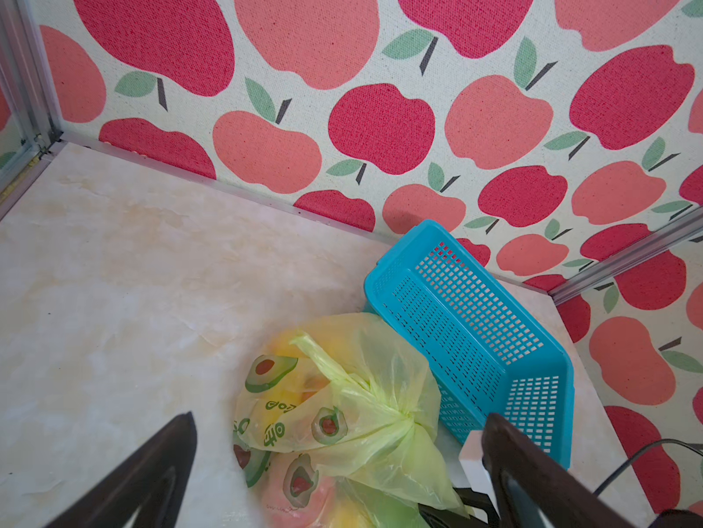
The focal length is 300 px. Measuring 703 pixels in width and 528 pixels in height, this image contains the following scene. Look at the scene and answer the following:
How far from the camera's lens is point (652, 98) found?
19.34 inches

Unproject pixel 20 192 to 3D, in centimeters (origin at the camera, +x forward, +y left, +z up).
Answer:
(36.3, 43.4, 8.7)

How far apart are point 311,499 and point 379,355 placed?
0.459ft

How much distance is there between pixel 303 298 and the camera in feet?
1.569

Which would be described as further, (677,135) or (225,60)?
(677,135)

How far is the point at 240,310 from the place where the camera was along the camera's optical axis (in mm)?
419

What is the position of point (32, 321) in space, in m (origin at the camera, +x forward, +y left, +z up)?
(0.304, 0.345, -0.058)

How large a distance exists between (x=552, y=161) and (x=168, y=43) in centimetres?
65.5

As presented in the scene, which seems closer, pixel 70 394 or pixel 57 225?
pixel 70 394

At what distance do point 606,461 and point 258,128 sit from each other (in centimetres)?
87.3

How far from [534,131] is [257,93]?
0.467 metres

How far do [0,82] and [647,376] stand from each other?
1264 millimetres

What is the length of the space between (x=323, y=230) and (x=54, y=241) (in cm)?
38.9

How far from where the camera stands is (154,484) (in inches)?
2.80

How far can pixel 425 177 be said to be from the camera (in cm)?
57.7

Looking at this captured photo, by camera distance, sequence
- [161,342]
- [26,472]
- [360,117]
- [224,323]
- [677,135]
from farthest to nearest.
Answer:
1. [677,135]
2. [360,117]
3. [224,323]
4. [161,342]
5. [26,472]

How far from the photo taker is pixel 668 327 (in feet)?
2.240

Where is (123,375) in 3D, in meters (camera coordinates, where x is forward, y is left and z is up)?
(0.318, 0.254, -0.115)

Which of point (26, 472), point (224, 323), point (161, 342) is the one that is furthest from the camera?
point (224, 323)

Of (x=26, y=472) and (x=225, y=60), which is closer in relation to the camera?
(x=26, y=472)

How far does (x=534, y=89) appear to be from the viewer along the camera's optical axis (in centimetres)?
46.8

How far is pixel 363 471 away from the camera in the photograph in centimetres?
27.8

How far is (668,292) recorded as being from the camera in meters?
0.694
